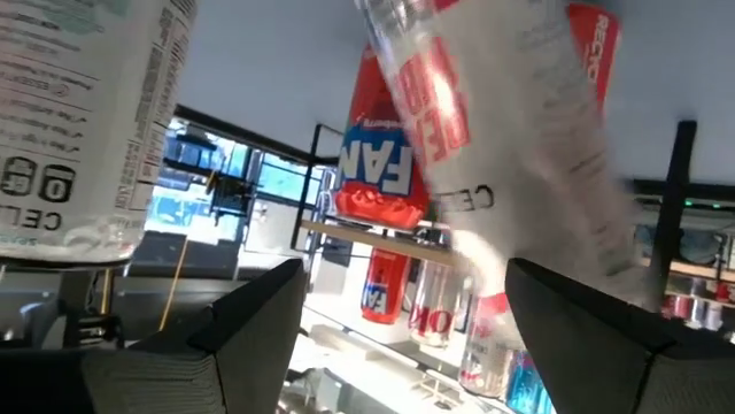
Question: Euclidean distance, fingertips → the red can at pixel 384,289?
Answer: 0.409 m.

